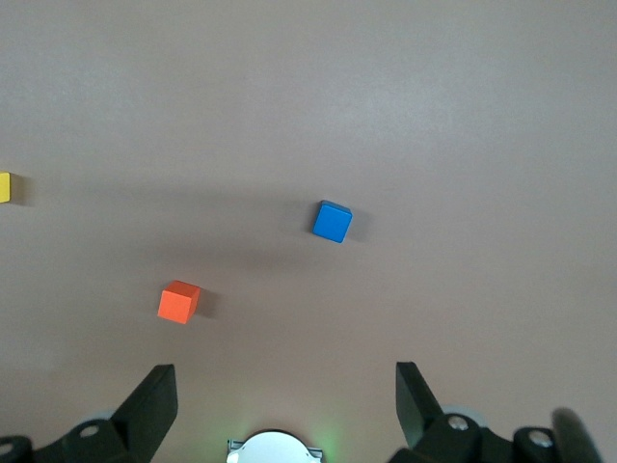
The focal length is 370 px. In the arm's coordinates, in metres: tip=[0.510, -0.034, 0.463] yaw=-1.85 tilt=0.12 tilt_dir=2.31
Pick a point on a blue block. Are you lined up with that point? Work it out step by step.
Blue block: pixel (333, 221)
Spot straight below the gripper: (318, 211)
Offset right in the picture ≈ 0.023 m
Offset up in the picture ≈ -0.014 m
Picture right, in the arm's axes = (cos(yaw), sin(yaw)) = (cos(-1.85), sin(-1.85)) = (-0.276, -0.961)
Picture up, in the arm's axes = (-sin(yaw), cos(yaw)) = (0.961, -0.276)
Move = offset right × picture right + offset up × picture up = 0.023 × (-0.276, -0.961) + (-0.014) × (0.961, -0.276) = (-0.020, -0.018) m
Target = tip + move = (0.510, -0.034) + (-0.020, -0.018) = (0.490, -0.052) m
Length of the move = √((-0.020)² + (-0.018)²) = 0.027 m
Lined up (within 0.02 m)? 0.027 ≥ 0.02, so no
